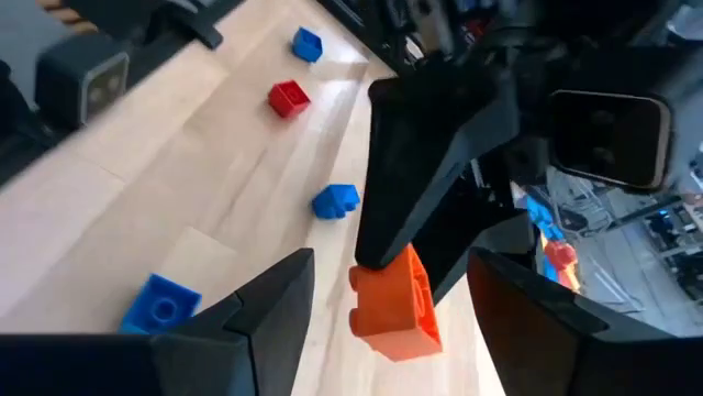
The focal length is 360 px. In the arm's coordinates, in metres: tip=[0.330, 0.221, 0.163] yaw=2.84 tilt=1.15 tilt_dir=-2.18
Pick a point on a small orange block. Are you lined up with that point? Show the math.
Small orange block: at (391, 320)
Spot straight below the gripper: (370, 272)
Error right in the picture ≈ 0.007 m
Error up in the picture ≈ -0.013 m
Picture right, in the arm's axes = (cos(yaw), sin(yaw)) = (cos(2.84), sin(2.84)) = (-0.955, 0.297)
Picture up, in the arm's axes = (-sin(yaw), cos(yaw)) = (-0.297, -0.955)
Move = error right × picture right + error up × picture up = 0.007 × (-0.955, 0.297) + (-0.013) × (-0.297, -0.955) = (-0.003, 0.014) m
New position = tip + move = (0.330, 0.221) + (-0.003, 0.014) = (0.327, 0.235) m
Length of the move = √((-0.003)² + 0.014²) = 0.014 m
Lined up (within 0.02 m)? 0.014 < 0.02, so yes
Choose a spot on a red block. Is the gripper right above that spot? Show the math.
Red block: at (289, 100)
Spot straight below the gripper: (370, 272)
Error right in the picture ≈ 0.004 m
Error up in the picture ≈ 0.262 m
Picture right, in the arm's axes = (cos(yaw), sin(yaw)) = (cos(2.84), sin(2.84)) = (-0.955, 0.297)
Picture up, in the arm's axes = (-sin(yaw), cos(yaw)) = (-0.297, -0.955)
Move = error right × picture right + error up × picture up = 0.004 × (-0.955, 0.297) + 0.262 × (-0.297, -0.955) = (-0.082, -0.249) m
New position = tip + move = (0.330, 0.221) + (-0.082, -0.249) = (0.248, -0.028) m
Length of the move = √((-0.082)² + (-0.249)²) = 0.262 m
Lined up (within 0.02 m)? 0.262 ≥ 0.02, so no
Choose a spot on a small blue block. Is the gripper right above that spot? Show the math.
Small blue block: at (337, 199)
Spot straight below the gripper: (370, 272)
Error right in the picture ≈ 0.069 m, after correcting for the viewing angle (in raw pixels, the point is left of the landing spot)
Error up in the picture ≈ 0.159 m
Picture right, in the arm's axes = (cos(yaw), sin(yaw)) = (cos(2.84), sin(2.84)) = (-0.955, 0.297)
Picture up, in the arm's axes = (-sin(yaw), cos(yaw)) = (-0.297, -0.955)
Move = error right × picture right + error up × picture up = 0.069 × (-0.955, 0.297) + 0.159 × (-0.297, -0.955) = (-0.113, -0.131) m
New position = tip + move = (0.330, 0.221) + (-0.113, -0.131) = (0.217, 0.090) m
Length of the move = √((-0.113)² + (-0.131)²) = 0.173 m
Lined up (within 0.02 m)? 0.173 ≥ 0.02, so no
